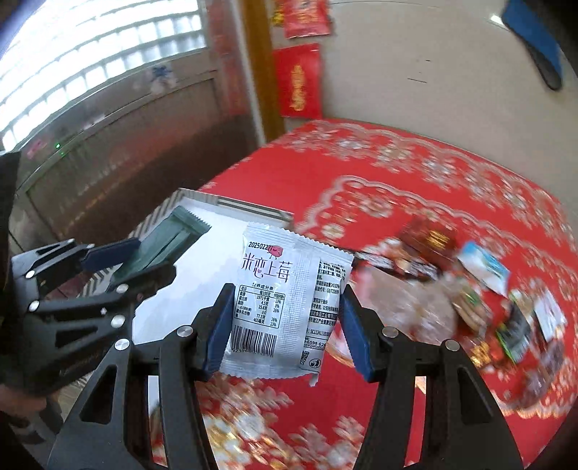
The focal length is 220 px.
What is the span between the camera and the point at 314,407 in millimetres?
147

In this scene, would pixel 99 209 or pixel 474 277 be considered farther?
pixel 99 209

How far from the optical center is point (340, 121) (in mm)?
580

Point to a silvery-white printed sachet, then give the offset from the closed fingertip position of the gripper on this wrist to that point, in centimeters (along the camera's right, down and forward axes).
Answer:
(285, 303), offset (-0.2, -0.5, -2.8)

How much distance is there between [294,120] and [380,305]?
28.49 inches

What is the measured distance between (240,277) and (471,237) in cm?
31.8

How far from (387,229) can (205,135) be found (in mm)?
570

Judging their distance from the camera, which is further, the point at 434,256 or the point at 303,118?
the point at 303,118

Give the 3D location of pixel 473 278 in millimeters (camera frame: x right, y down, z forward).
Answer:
(229, 52, 198)

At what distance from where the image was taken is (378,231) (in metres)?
0.272

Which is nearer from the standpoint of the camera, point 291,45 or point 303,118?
point 291,45

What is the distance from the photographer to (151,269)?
0.128m

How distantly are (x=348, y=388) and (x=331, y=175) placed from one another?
32.5 centimetres

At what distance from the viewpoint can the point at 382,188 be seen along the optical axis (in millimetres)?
335

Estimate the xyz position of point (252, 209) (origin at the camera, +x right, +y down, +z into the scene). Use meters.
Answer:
(-0.045, -0.035, 0.289)

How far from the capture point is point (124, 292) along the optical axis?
3.83 inches

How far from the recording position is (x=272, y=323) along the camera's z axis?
0.324ft

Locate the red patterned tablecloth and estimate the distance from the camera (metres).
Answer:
[397, 188], 0.330 metres

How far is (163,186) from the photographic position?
0.541 meters
